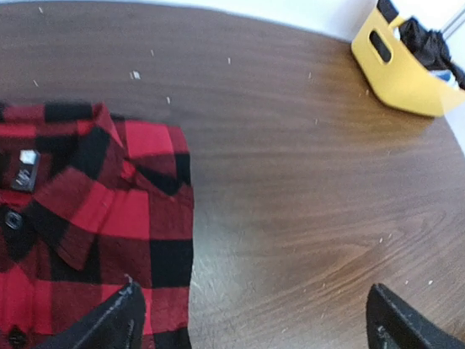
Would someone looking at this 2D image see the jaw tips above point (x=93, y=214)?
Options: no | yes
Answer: no
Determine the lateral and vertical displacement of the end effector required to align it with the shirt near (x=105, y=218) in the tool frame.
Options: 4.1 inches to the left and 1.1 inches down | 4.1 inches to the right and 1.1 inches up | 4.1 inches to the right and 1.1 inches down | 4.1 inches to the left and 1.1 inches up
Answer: 4.1 inches to the left and 1.1 inches down
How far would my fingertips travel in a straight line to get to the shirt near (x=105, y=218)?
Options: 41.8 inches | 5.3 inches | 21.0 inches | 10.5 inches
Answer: 5.3 inches
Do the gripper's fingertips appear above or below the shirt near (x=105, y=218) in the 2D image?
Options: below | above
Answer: below
